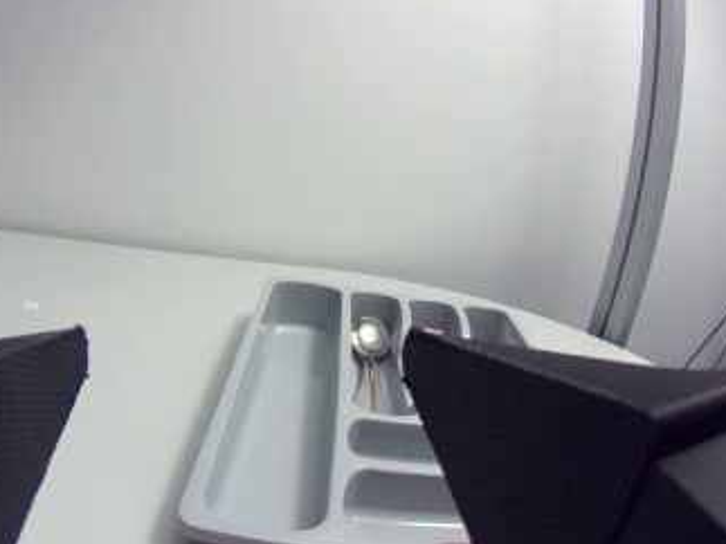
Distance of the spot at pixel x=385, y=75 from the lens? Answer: 75.3 centimeters
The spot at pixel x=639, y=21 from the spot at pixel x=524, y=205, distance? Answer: 44.7 centimeters
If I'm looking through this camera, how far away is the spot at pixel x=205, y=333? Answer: 52.5 centimeters
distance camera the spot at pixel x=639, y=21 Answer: 81.1 centimeters
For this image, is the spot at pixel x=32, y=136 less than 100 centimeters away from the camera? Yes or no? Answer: yes
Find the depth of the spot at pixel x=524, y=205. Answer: 87.9 centimeters
